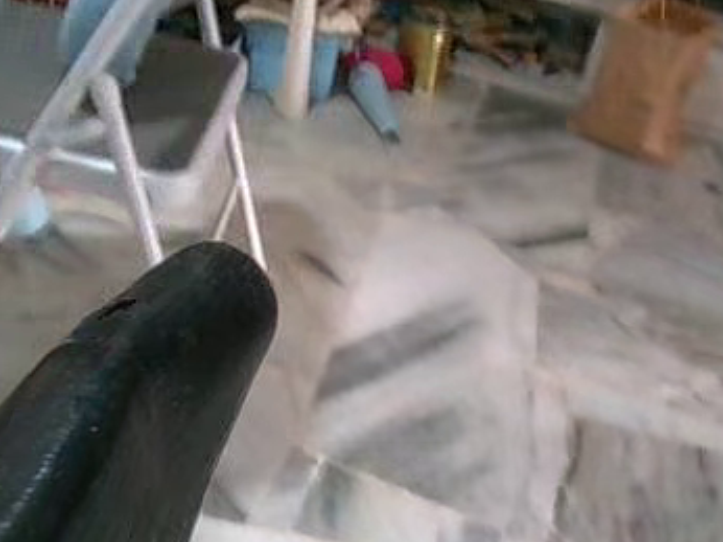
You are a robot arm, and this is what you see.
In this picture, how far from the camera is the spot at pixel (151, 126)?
The spot at pixel (151, 126) sits about 97 cm away.

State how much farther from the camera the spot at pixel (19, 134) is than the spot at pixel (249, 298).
Depth difference is 79 cm.

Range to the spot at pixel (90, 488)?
It's about 6 cm away.

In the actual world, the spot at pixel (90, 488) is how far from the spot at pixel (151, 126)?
Somewhere around 95 cm.

